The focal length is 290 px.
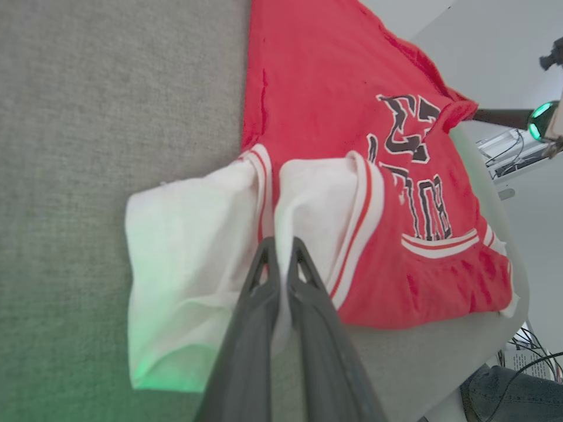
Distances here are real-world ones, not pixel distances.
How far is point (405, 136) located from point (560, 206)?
6.124 feet

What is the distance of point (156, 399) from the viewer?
0.326 ft

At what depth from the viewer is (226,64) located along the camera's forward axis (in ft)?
0.495

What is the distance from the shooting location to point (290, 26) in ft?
0.613

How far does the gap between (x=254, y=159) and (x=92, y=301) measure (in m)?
0.078

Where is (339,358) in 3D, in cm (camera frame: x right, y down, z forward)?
(1.2, 3.1, 6.1)

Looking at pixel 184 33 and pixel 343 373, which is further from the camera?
pixel 184 33

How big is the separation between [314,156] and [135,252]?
0.106 m

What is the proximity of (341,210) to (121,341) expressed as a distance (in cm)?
9.0

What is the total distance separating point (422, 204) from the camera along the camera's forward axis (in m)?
0.239

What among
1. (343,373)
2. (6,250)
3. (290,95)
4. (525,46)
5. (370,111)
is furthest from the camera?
(525,46)

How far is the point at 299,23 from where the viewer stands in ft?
0.639

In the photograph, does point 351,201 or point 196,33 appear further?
point 196,33

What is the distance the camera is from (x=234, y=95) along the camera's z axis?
0.148m

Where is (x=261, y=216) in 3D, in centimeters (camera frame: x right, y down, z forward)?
(-0.8, 0.2, 11.5)

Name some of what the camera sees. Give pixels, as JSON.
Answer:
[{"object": "white sleeve", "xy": [185, 234]}]

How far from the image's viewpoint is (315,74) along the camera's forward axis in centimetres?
19.0

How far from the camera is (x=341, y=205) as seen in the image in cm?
11.0
